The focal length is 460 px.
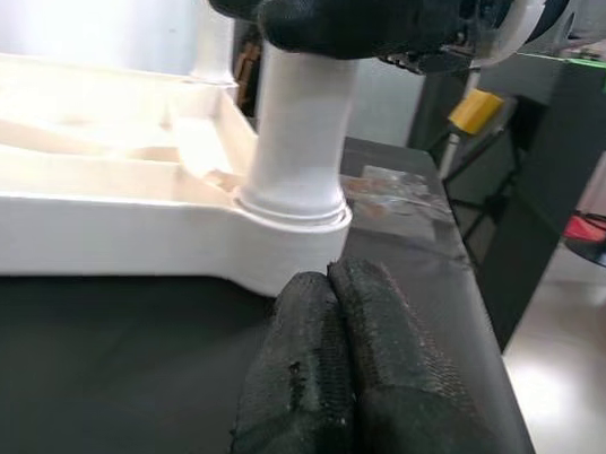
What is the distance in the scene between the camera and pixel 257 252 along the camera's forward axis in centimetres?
21.9

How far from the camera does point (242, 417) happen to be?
0.208 ft

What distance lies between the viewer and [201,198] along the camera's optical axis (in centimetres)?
23.1

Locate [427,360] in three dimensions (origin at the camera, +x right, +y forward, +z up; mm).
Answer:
(17, 63, -19)

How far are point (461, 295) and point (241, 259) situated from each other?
5.11 inches

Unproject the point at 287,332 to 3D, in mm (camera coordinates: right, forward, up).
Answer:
(-2, 70, -16)

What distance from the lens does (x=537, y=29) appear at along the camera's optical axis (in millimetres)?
201

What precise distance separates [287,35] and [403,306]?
0.096 metres

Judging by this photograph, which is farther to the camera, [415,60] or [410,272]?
[410,272]

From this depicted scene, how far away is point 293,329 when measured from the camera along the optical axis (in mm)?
70

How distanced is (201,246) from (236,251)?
0.017 metres

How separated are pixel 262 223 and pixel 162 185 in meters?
0.069

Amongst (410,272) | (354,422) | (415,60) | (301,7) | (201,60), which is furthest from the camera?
(201,60)

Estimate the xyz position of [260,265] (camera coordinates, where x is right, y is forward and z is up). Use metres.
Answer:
(-0.020, 0.221, -0.019)

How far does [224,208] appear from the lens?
214 millimetres

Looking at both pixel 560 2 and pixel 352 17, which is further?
pixel 560 2

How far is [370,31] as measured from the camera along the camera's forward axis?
143mm

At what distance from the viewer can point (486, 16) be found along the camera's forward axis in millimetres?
176

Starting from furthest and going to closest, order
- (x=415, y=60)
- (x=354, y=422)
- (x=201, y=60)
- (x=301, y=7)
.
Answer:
(x=201, y=60), (x=415, y=60), (x=301, y=7), (x=354, y=422)

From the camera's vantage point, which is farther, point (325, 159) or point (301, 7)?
point (325, 159)

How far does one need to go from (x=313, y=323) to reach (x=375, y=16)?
0.107 meters

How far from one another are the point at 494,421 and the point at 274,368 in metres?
0.162

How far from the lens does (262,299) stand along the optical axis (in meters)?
0.227
